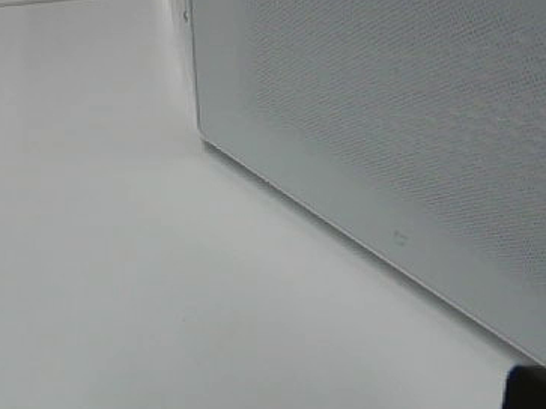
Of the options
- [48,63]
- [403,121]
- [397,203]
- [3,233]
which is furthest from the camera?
[48,63]

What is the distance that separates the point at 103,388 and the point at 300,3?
9.08 inches

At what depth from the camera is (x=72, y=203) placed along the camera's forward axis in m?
0.497

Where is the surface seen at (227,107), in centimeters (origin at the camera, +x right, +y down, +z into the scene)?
(-3.0, -6.3, 48.4)

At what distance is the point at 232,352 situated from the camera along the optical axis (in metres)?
0.418

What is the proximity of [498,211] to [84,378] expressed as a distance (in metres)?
0.234

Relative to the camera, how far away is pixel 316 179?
1.501ft

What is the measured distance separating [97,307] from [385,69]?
0.216 meters

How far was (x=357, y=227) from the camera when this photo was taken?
457mm

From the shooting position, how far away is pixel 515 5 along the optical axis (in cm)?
30.1

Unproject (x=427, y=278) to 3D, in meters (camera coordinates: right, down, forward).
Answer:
(0.089, 0.043, 0.436)

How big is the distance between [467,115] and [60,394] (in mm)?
255

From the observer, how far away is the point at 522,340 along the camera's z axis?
409mm

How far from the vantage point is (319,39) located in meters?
0.388

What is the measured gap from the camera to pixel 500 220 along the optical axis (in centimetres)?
36.7

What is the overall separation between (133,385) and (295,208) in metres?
0.163

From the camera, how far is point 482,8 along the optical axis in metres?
0.312

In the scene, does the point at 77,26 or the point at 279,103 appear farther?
the point at 77,26

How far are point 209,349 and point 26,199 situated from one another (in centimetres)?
17.9

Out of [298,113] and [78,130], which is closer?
[298,113]

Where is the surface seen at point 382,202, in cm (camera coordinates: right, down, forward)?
(6.1, -0.1, 42.4)

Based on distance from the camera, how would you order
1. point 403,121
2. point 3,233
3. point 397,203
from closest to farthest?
point 403,121
point 397,203
point 3,233

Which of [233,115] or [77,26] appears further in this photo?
[77,26]
